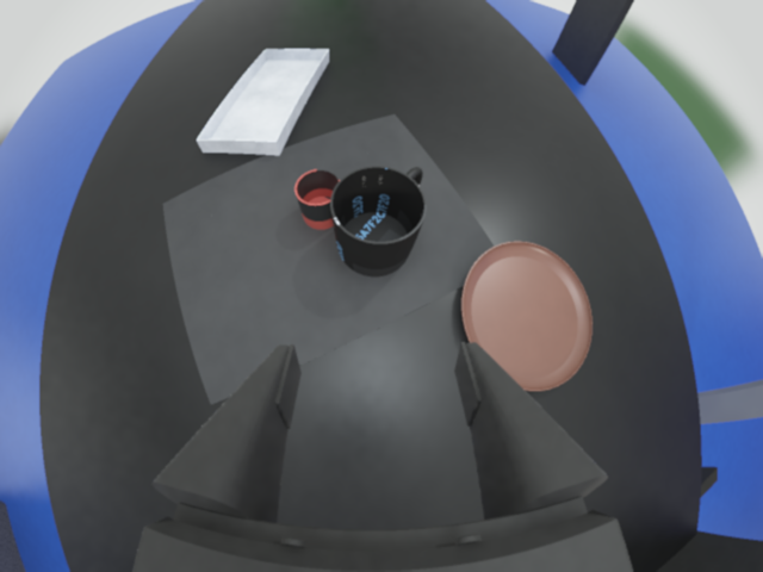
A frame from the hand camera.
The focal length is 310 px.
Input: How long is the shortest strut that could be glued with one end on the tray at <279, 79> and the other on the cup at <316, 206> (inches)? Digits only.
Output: 3.8
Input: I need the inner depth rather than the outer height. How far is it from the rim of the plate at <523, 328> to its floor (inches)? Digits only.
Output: 0.5
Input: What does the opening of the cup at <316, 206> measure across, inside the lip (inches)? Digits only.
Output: 1.8
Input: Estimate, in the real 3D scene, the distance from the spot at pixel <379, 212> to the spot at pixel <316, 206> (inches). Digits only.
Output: 3.3
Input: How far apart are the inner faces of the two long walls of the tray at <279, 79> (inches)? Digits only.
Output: 5.0
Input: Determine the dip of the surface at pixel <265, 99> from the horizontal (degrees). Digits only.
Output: 0
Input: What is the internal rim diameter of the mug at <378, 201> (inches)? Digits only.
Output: 3.3
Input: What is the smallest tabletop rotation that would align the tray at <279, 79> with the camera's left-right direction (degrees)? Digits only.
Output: 81
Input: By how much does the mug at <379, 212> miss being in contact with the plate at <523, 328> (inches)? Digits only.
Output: 2.6
